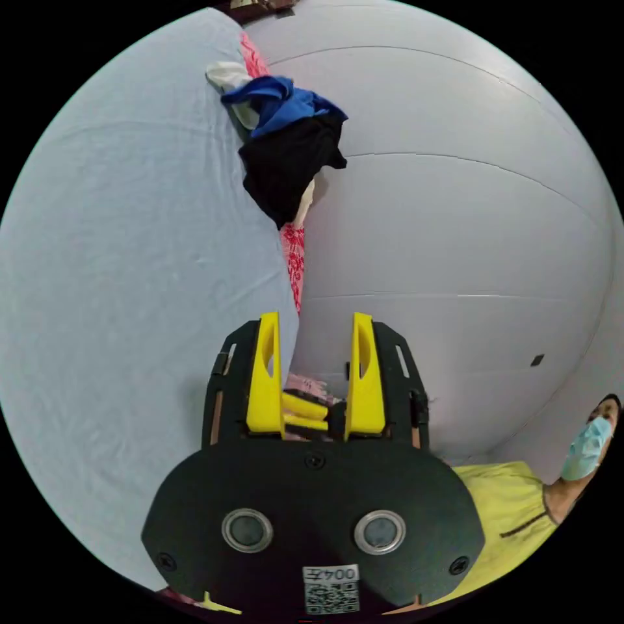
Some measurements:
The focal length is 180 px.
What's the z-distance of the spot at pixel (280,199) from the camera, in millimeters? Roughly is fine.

490 mm

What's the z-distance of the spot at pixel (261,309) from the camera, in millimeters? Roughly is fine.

455 mm

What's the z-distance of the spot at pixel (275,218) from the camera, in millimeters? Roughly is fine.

531 mm

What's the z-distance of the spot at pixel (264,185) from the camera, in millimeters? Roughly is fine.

419 mm

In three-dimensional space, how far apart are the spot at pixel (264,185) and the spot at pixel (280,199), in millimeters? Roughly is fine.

79 mm

